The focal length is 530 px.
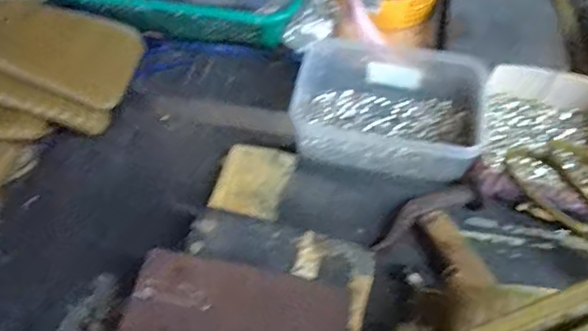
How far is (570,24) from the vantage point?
25.72 inches

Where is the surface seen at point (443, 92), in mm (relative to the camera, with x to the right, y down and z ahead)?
(174, -85, 620)

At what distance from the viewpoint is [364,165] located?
1.895 feet

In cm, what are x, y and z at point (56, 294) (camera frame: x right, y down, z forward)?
(-23.6, 12.8, 53.1)

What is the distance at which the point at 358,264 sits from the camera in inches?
18.52

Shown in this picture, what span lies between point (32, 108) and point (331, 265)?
0.353 metres

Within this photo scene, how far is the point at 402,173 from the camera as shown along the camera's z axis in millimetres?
571

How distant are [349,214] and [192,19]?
337 millimetres

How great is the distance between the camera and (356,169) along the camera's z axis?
57.4 centimetres

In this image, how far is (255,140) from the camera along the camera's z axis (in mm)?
613

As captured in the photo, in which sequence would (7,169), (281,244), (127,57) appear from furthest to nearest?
(127,57), (7,169), (281,244)

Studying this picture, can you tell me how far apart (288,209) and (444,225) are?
15.2 cm

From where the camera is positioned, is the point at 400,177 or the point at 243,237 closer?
the point at 243,237

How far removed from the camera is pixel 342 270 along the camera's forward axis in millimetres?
465

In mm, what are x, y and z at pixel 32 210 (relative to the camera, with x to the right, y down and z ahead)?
(-282, 48, 574)

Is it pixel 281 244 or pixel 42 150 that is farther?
pixel 42 150

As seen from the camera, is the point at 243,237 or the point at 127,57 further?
the point at 127,57

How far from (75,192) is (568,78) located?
0.548 metres

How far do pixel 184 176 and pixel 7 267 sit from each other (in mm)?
200

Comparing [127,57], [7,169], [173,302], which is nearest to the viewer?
[173,302]

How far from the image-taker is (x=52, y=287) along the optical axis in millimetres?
535

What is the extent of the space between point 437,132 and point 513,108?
9.1 centimetres

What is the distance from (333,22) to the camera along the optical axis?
2.219ft
